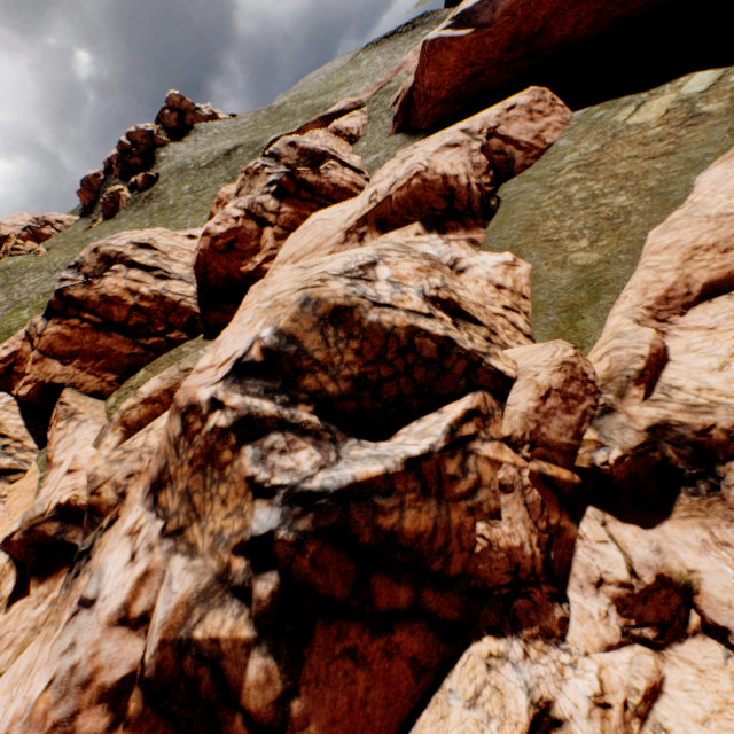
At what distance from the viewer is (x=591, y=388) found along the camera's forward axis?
8969mm

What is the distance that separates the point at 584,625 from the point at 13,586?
21.6 m

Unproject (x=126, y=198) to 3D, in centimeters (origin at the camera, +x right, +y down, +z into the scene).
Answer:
(-3953, -2764, 6038)

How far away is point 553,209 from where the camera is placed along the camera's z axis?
668 inches

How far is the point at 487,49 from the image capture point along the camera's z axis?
87.8ft

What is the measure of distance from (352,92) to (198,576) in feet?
195

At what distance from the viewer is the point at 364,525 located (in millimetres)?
6449

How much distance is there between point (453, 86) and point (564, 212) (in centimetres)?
1991

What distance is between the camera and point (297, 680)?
19.9ft

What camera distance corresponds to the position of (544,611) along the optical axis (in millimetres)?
7137

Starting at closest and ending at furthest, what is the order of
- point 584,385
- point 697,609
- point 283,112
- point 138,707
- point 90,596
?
point 138,707 < point 697,609 < point 90,596 < point 584,385 < point 283,112

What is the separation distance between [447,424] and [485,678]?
4.43m

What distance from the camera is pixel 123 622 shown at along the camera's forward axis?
6824 millimetres

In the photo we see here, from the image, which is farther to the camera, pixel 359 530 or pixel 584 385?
pixel 584 385

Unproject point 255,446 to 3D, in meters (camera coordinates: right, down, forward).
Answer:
(-2.25, 1.60, 7.38)

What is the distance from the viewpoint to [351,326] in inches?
345

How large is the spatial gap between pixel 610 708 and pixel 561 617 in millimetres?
1341

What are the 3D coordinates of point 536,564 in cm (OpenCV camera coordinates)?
(337, 394, 731)

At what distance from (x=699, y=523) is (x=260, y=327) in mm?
10282

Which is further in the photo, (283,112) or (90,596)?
(283,112)

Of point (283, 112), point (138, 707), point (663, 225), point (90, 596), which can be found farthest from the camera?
point (283, 112)

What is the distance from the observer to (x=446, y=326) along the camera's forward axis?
30.5 ft

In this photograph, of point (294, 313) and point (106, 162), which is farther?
point (106, 162)
